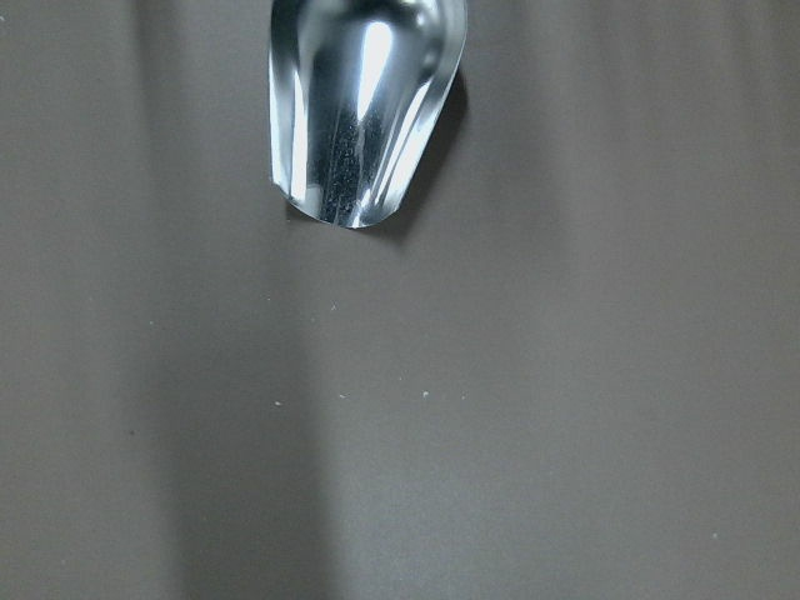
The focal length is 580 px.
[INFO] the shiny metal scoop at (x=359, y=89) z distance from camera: 30 centimetres
